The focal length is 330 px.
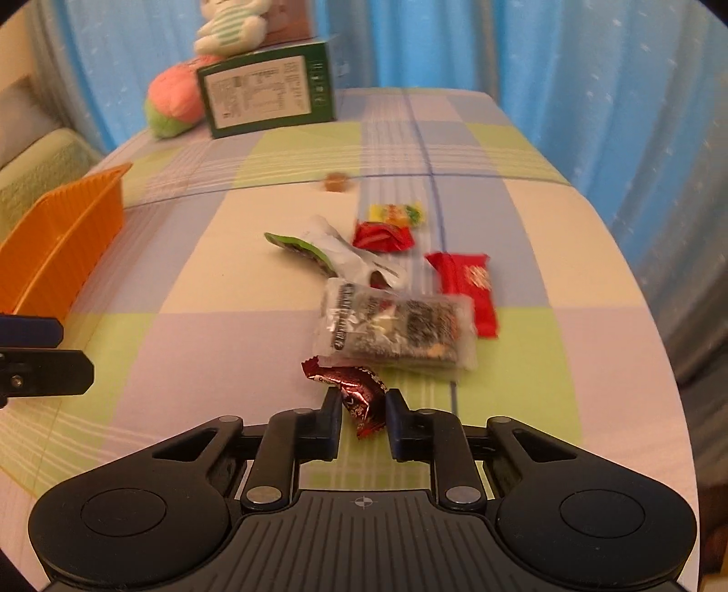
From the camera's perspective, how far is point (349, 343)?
17.5 centimetres

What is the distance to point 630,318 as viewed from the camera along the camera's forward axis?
0.203 m

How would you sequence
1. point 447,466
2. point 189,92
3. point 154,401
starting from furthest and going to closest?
1. point 189,92
2. point 154,401
3. point 447,466

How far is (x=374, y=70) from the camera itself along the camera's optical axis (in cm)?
60.1

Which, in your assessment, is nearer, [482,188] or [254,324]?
[254,324]

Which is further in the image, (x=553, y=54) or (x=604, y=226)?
(x=553, y=54)

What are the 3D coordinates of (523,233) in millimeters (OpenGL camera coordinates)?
(139, 71, -267)

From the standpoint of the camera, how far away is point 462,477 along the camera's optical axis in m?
0.062

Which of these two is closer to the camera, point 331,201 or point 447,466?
point 447,466

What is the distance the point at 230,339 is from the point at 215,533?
0.188 m

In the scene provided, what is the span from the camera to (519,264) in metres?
0.244

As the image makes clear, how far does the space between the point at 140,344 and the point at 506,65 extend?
78.8 cm

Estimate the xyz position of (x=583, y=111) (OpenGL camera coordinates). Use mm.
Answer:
(475, 439, -520)

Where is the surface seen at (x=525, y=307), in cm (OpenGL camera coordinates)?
(11.2, 0.5, -21.8)

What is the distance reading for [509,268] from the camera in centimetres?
24.2

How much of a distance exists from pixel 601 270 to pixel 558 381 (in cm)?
12.6

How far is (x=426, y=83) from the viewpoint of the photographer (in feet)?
2.154

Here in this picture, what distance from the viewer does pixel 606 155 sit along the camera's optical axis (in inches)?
22.57

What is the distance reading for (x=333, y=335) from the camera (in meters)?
0.175

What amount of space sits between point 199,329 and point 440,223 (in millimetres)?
211

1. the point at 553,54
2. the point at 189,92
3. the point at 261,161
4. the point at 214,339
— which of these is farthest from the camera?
the point at 553,54

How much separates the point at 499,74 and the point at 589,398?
2.106 ft

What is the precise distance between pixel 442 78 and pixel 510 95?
0.525 ft
